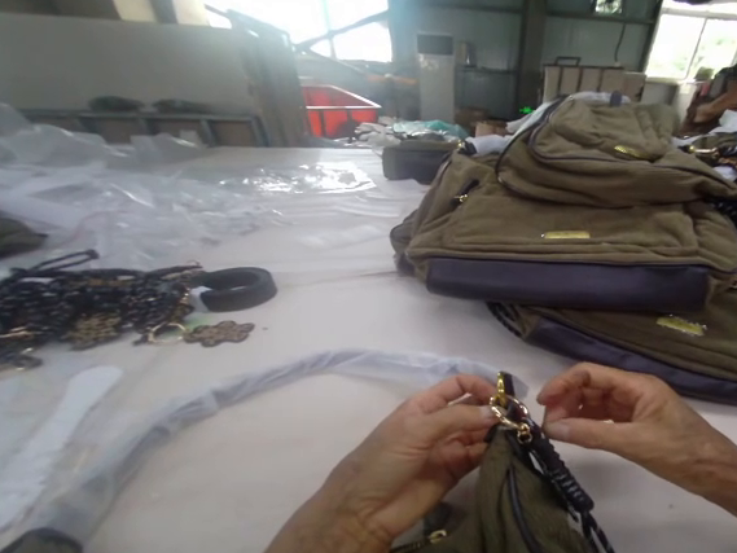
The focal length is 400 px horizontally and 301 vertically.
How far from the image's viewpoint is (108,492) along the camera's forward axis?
0.331 metres

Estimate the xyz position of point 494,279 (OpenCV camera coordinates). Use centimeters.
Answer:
(11.6, 0.4, 36.7)

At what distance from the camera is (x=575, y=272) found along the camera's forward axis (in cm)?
32.9

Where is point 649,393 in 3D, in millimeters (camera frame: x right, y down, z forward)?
(161, 93, 201)

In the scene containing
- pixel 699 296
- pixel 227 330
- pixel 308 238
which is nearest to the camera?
pixel 699 296

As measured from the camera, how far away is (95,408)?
436 millimetres

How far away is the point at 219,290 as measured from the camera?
60.1 centimetres

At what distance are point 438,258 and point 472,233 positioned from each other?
0.051m

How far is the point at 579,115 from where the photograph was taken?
418 mm

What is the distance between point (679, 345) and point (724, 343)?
0.138ft

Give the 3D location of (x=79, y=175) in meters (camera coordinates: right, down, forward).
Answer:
(-0.513, -0.252, 0.980)

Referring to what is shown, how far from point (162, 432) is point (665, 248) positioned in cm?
45.4

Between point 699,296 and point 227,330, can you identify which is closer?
point 699,296

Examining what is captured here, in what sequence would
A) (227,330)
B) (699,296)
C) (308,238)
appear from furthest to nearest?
(308,238), (227,330), (699,296)

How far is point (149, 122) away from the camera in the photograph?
95.19 inches

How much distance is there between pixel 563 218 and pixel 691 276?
0.142 meters

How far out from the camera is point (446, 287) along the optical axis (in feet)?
1.288

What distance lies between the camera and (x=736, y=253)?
0.903ft

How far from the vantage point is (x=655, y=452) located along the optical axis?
0.600 feet

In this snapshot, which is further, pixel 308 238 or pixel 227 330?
pixel 308 238

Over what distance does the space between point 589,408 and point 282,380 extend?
28.2cm

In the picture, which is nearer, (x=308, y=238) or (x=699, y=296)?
(x=699, y=296)

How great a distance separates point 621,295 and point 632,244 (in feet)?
0.205
